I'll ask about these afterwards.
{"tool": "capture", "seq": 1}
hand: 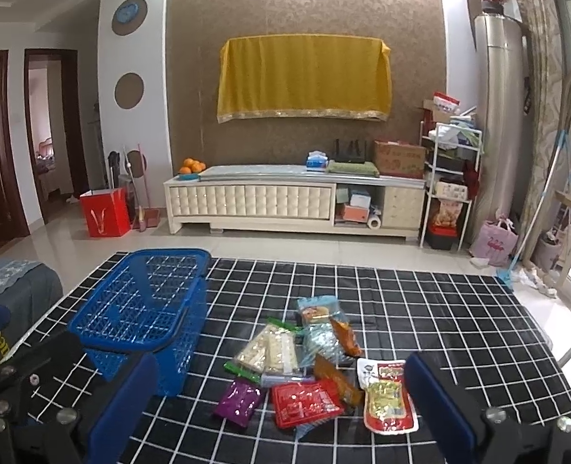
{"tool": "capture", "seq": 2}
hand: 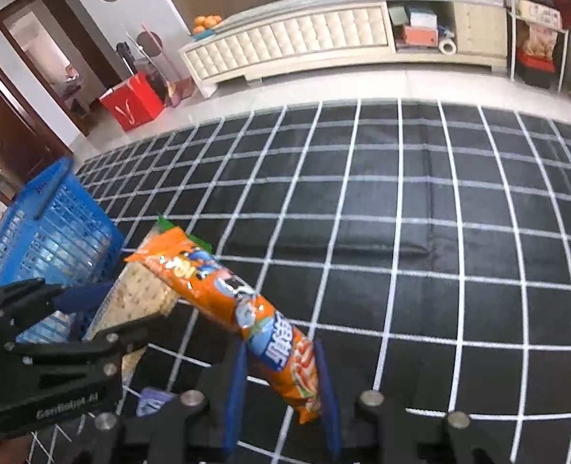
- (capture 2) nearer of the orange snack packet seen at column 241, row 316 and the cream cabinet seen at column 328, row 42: The orange snack packet.
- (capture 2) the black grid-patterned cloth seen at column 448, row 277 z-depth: 0.6 feet.
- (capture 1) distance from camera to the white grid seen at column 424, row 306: 1.8 feet.
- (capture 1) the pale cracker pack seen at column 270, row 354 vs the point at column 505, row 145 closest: The pale cracker pack seen at column 270, row 354.
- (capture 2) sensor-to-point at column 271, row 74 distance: 4.7 feet.
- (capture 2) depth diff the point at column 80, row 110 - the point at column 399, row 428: 10.8 feet.
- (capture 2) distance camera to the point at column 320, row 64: 4.4 feet.
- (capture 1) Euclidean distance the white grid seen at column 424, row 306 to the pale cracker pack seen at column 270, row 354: 1.2 feet.
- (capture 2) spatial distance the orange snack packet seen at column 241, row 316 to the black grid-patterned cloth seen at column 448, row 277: 0.5 feet.
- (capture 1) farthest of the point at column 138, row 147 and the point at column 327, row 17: The point at column 138, row 147.
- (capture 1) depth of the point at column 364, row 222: 6.1 feet.
